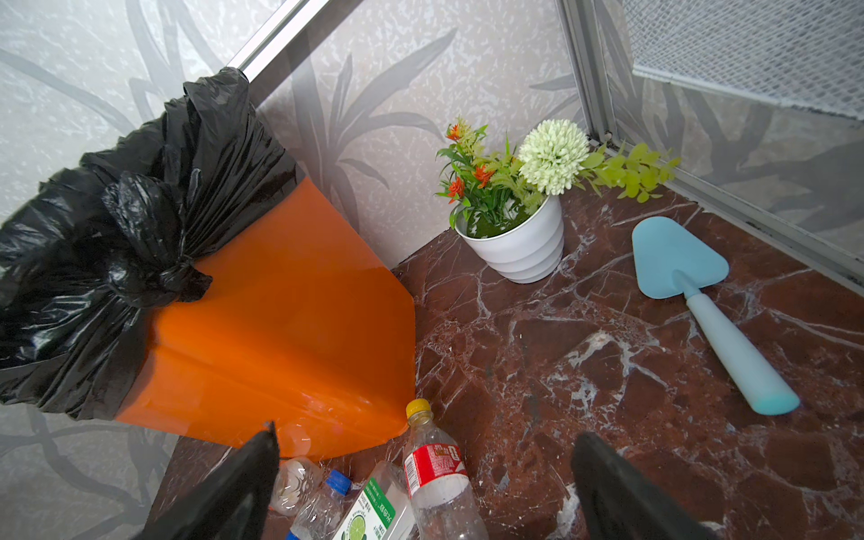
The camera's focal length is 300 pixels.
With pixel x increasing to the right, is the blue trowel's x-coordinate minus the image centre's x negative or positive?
positive
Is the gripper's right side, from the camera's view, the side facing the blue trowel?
yes
